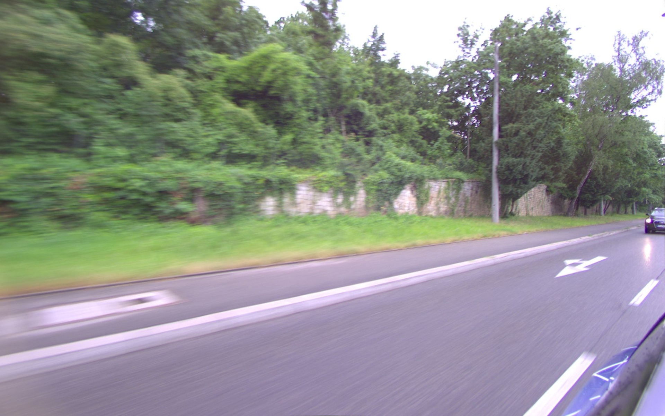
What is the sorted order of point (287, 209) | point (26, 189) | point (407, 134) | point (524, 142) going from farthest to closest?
1. point (407, 134)
2. point (524, 142)
3. point (287, 209)
4. point (26, 189)

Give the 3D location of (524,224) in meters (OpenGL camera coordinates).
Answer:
(11.92, -1.22, -20.85)

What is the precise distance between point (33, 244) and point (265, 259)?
485 centimetres

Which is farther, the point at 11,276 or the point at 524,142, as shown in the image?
the point at 524,142

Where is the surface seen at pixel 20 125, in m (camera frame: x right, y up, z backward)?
(-9.44, 2.31, -10.56)

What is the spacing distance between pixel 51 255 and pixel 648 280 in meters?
12.0

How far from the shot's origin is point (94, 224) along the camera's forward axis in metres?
9.09

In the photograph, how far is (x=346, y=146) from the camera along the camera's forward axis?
18232mm

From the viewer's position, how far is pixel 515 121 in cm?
2278

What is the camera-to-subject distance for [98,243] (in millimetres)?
7772

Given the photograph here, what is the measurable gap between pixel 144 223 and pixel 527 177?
22417mm

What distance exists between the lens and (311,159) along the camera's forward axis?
16961mm

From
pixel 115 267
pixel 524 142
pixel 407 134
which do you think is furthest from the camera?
pixel 407 134

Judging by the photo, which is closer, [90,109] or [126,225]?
[126,225]

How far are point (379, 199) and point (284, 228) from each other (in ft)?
25.0

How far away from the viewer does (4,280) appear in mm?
5186

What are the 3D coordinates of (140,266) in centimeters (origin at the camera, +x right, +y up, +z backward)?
(-352, -113, -645)

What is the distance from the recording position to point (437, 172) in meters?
21.9

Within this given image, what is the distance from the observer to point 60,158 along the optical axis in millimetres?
9804

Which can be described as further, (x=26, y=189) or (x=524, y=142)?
(x=524, y=142)

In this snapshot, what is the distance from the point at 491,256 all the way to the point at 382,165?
1044 cm

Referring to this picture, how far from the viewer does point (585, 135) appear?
41.2 metres

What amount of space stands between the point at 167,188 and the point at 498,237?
42.3 ft
